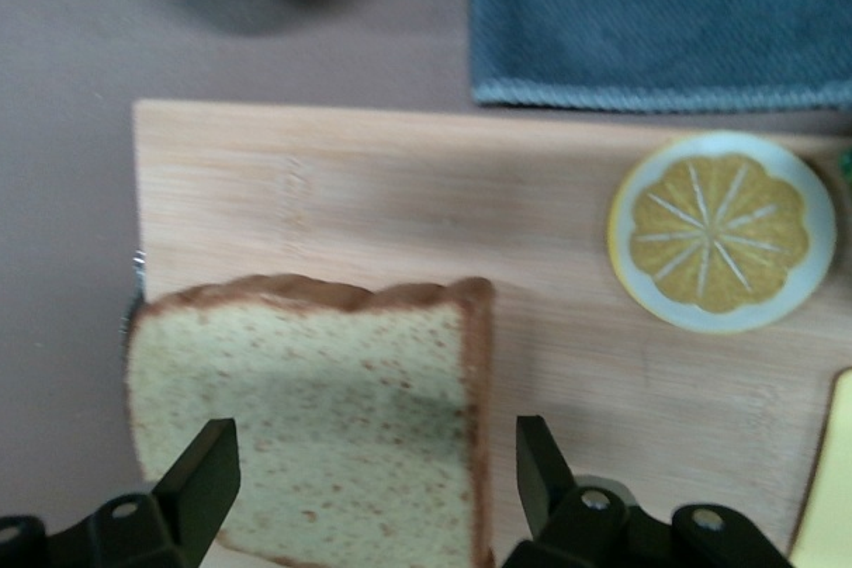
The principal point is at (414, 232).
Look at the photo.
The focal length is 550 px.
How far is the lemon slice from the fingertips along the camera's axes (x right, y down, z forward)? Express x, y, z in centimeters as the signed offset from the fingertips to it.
[9.8, -6.1, -1.0]
